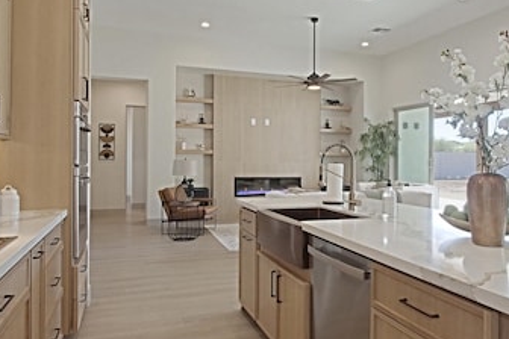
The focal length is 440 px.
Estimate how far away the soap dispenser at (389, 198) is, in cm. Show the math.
Edges: (388, 182), (390, 218)
Actual size ≈ 23.2 cm
Size in the image = sqrt((390 - 388)^2 + (218 - 182)^2) = 36 px
Depth = focal length * actual size / size in the image = 440 * 23.2 / 36 = 283.6 cm
